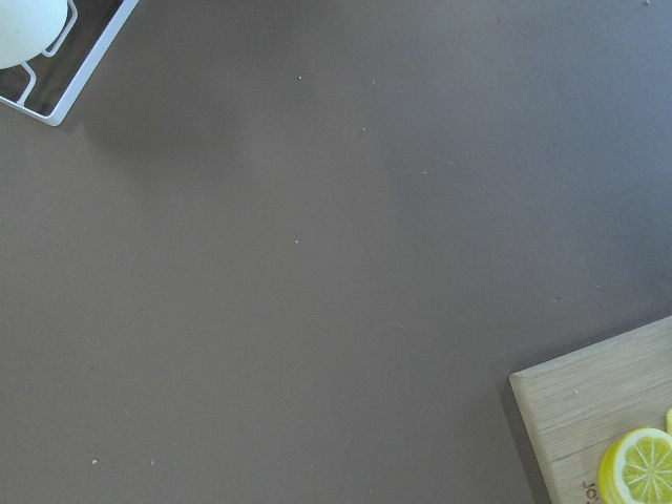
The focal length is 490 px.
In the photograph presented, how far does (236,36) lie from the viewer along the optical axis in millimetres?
389

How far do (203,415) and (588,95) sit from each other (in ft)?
1.322

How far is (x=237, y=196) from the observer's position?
1.203 feet

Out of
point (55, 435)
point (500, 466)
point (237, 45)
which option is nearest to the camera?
point (55, 435)

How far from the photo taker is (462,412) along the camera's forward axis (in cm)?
35.9

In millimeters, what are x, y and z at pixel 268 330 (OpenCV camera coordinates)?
(-49, 54, 353)

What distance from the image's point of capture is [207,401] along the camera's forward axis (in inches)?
13.38

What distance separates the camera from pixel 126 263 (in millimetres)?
349

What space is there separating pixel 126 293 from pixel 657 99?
466mm

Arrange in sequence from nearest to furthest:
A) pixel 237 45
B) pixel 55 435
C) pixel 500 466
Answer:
pixel 55 435 < pixel 500 466 < pixel 237 45

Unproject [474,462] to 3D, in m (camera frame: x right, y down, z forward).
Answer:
(0.100, 0.151, 0.354)

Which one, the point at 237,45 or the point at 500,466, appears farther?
the point at 237,45

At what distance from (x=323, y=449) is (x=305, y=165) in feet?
0.687

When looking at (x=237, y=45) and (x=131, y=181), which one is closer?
(x=131, y=181)

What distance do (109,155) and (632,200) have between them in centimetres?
41.7

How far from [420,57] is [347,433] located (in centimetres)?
30.2

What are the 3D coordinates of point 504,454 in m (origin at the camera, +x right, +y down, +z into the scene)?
(0.123, 0.146, 0.358)

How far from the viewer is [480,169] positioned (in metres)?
0.393

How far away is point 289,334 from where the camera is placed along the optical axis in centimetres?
35.4

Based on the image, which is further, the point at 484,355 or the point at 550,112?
the point at 550,112

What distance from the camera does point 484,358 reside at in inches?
14.47

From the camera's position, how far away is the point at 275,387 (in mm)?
347

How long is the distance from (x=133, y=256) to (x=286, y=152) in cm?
13.6
